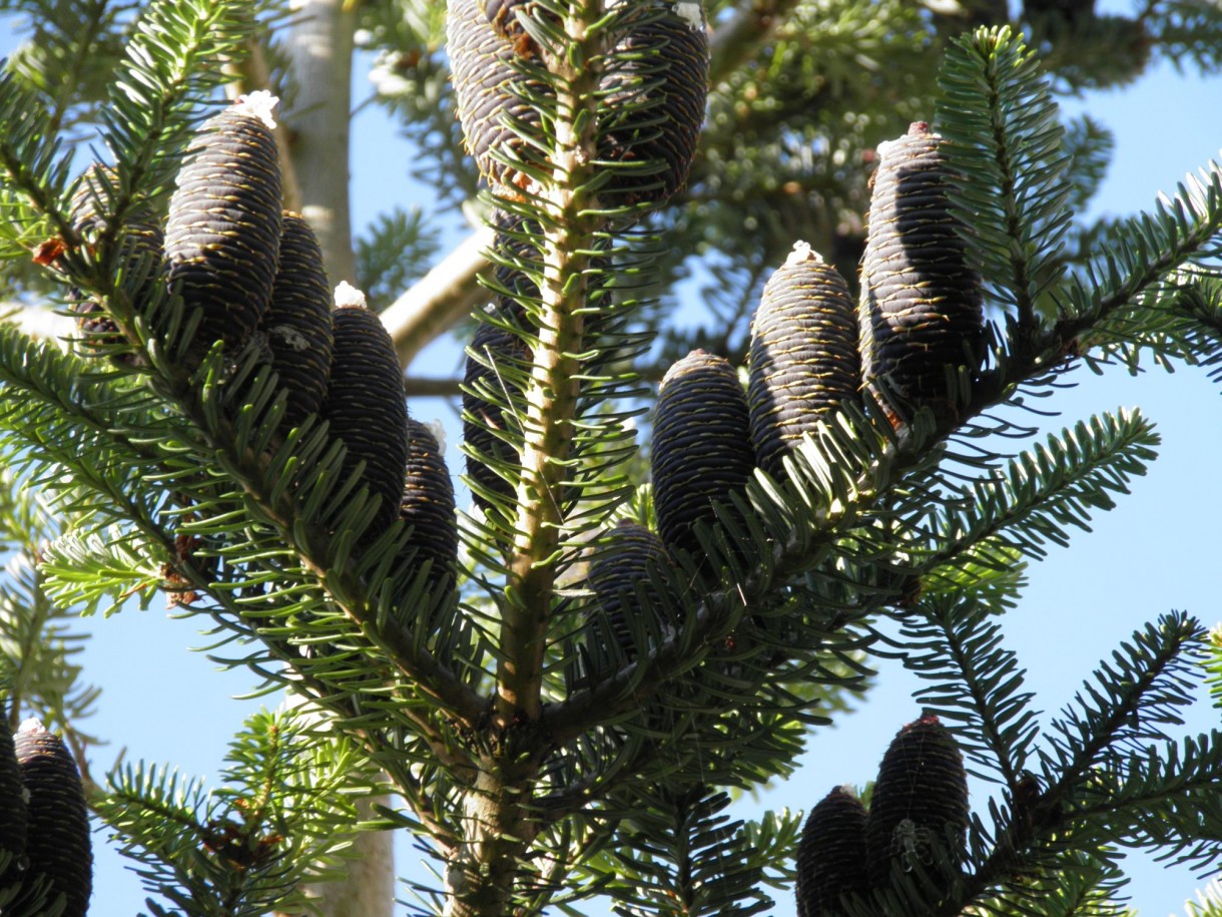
what's the real distance the fir tree branch @ 1006,165 to the pine cone @ 915,280
I need it in meters. A rough figure will do. Leave out the unit.
Answer: 0.05
If I'm looking through this camera, how far away is the pine cone @ 915,280? I need it in meters. A rough figure will do. Leave out the unit.
Answer: 0.61
At what distance from the camera does the spot at 509,781 appear? I need it in meters. A rough figure will do. Leave out the unit.
Answer: 0.61
Tell me the distance from the viewpoint to the fir tree branch @ 1006,165. I need it in meters. A rough figure will do. Leave out the unit.
Answer: 0.60
what depth is the spot at 1017,261 at
I need it in meters. A rough figure will do. Leave out the unit.
Answer: 0.60
